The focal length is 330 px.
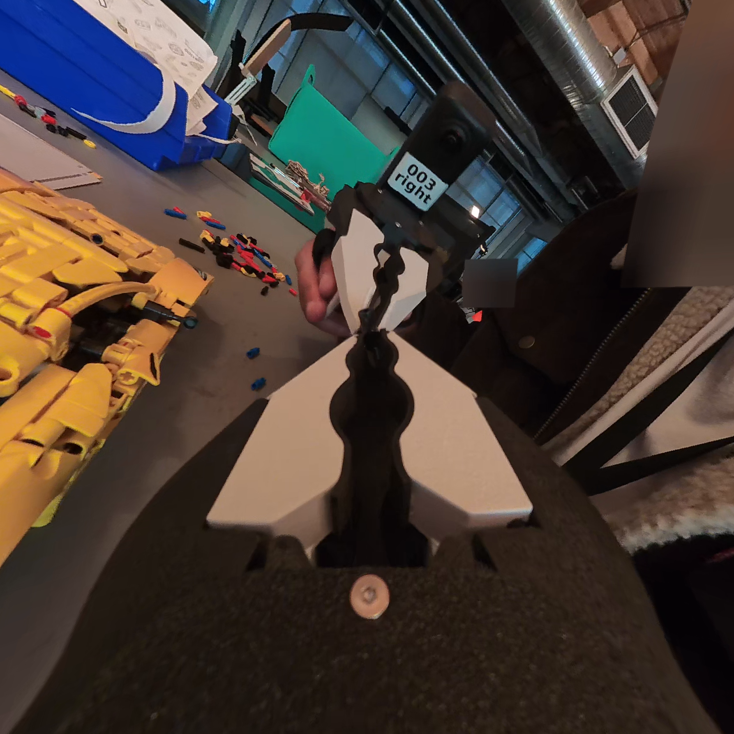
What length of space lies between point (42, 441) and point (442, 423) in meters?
0.118

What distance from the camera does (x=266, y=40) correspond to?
1.125 m

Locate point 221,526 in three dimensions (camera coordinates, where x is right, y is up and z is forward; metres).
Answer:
(-0.028, -0.031, 0.064)

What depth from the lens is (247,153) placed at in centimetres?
90.9

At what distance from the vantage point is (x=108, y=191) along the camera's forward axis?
322mm

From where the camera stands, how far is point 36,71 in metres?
0.361

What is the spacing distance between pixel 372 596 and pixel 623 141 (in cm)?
440.5

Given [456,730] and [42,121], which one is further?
[42,121]

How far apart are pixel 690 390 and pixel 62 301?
1.181 ft

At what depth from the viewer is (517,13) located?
2.725 m

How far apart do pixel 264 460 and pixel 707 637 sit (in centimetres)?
21.8

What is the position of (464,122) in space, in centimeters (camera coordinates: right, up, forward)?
(6.2, 15.4, 20.6)

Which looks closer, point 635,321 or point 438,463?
point 438,463

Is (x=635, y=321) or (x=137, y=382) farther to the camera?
(x=635, y=321)

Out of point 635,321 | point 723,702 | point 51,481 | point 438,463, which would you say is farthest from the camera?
point 635,321

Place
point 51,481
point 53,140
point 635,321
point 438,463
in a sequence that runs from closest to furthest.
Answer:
point 438,463
point 51,481
point 635,321
point 53,140

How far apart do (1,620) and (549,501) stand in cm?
16.1

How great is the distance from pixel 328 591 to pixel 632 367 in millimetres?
292

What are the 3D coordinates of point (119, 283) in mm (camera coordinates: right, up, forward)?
(-105, 36, 145)

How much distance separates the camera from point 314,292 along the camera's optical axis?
22.4cm

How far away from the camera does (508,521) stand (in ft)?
0.209

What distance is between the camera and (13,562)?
0.377 ft

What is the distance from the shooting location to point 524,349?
31.2 centimetres
